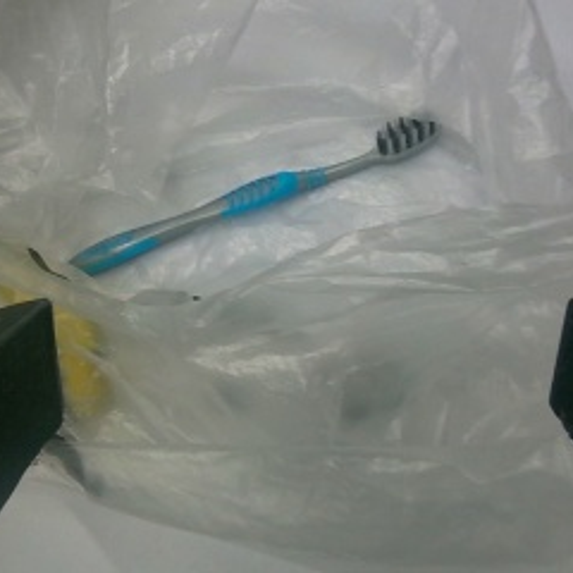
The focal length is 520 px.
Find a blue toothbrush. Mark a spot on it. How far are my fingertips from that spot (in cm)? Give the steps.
Where the fingertips would meet: pixel (300, 316), depth ≈ 11.2 cm
Blue toothbrush: pixel (256, 199), depth ≈ 23.5 cm
Forward = object depth - fingertip depth = 23.5 - 11.2 = 12.3 cm
Right of the fingertips ≈ -1.0 cm
Down from the fingertips ≈ -4.6 cm
Distance = √(forward² + right² + down²) = √(12.3² + (-1.0)² + (-4.6)²) = 13.2 cm
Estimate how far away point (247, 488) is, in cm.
19.1
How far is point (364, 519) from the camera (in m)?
0.182
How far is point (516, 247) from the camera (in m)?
0.207
